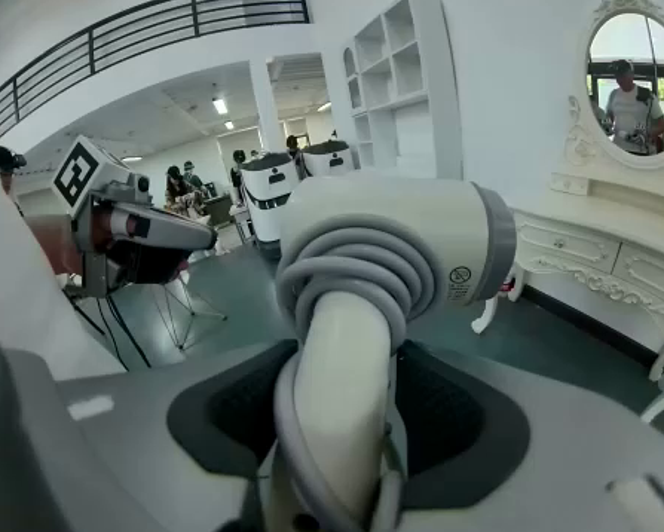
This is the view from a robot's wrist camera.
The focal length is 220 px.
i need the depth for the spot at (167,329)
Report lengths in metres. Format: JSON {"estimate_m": 1.796}
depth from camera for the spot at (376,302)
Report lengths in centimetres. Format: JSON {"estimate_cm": 8.9}
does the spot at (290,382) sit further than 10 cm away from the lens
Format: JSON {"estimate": false}
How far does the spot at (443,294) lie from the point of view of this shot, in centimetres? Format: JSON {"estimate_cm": 9.9}
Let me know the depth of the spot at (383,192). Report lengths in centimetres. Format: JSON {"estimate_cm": 10.0}
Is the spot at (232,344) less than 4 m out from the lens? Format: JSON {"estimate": true}
